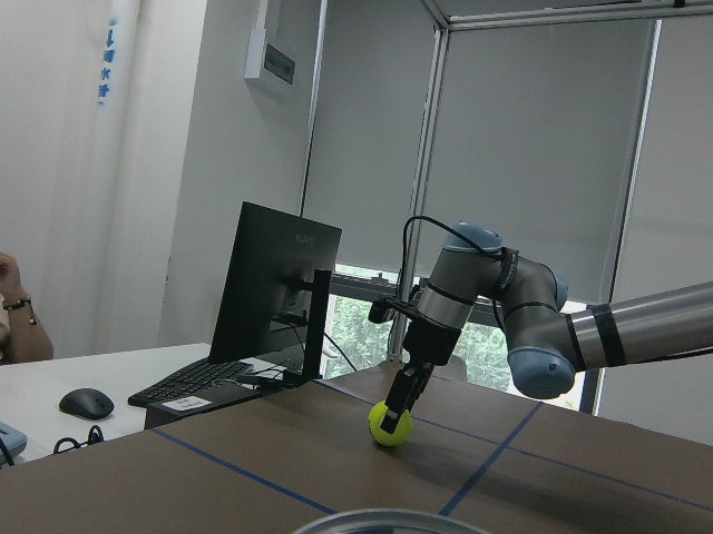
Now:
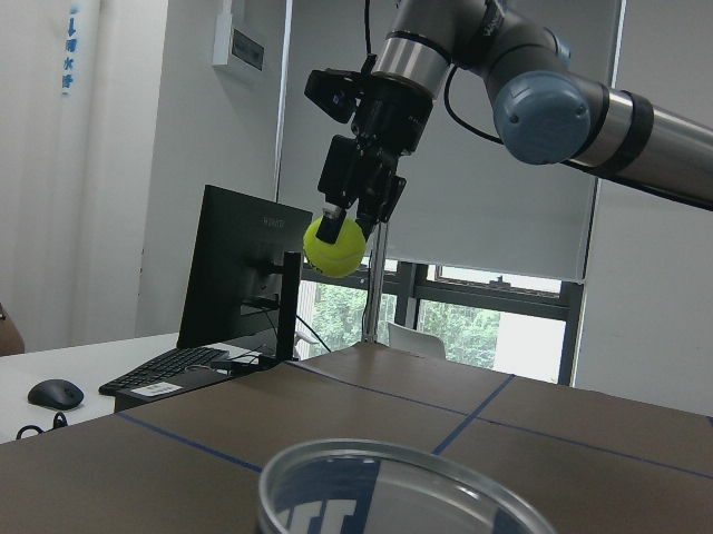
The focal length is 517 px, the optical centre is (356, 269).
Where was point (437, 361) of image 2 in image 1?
[462, 384]
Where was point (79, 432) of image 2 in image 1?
[115, 448]
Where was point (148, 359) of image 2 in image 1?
[175, 370]
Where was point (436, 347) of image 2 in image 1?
[459, 368]
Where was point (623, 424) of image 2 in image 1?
[657, 460]
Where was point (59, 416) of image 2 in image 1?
[95, 429]
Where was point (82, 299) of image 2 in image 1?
[108, 305]
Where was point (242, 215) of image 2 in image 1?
[275, 232]
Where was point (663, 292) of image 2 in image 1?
hidden
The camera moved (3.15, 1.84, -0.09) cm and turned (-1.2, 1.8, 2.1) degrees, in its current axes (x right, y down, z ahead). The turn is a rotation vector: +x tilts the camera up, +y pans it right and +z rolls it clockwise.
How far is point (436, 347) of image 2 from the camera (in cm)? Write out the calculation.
Same point in image 1: (459, 368)
Lens distortion: small
Corrected for the turn = (459, 368) rotated by (1.2, -1.8, -2.1) degrees = (445, 353)
Shift in x = 445 − 436 = 9 px, too small to triangulate
Depth by eye ≈ 206.2 cm
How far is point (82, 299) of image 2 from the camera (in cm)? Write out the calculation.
Same point in image 1: (108, 305)
Lens distortion: small
Corrected for the turn = (108, 305) rotated by (1.2, -1.8, -2.1) degrees = (89, 304)
Shift in x = 89 − 82 = 7 px, too small to triangulate
Depth by eye ≈ 222.9 cm
